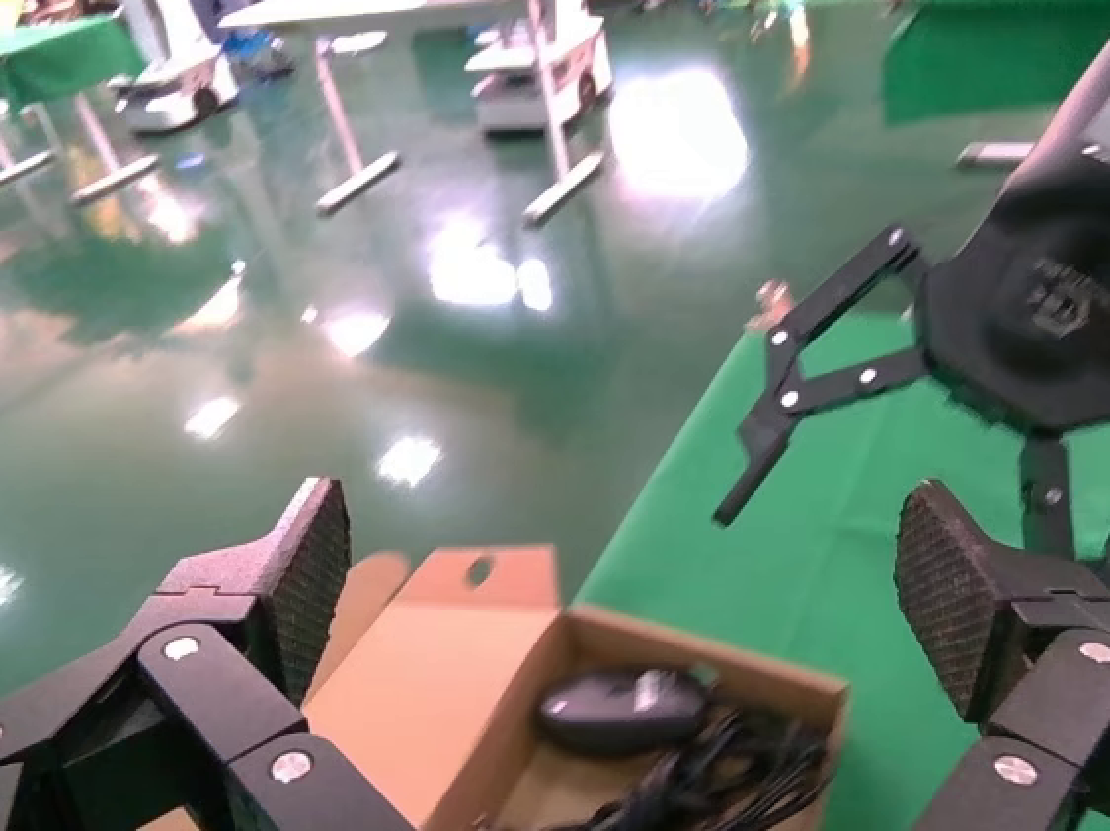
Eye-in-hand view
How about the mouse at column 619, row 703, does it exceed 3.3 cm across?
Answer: yes
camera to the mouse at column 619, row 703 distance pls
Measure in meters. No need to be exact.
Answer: 0.52 m from the camera.
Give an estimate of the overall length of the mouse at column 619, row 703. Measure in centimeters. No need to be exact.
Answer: It's about 11 cm long.
